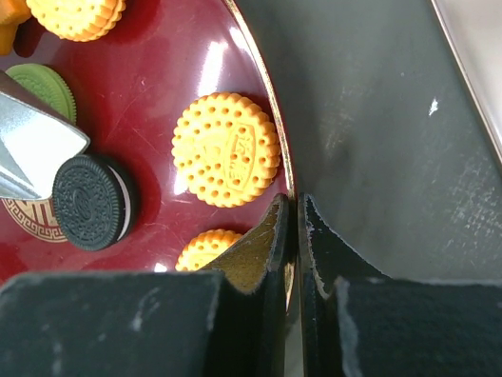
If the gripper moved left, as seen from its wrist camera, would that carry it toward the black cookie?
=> Yes
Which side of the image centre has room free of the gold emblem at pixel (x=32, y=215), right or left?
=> Right
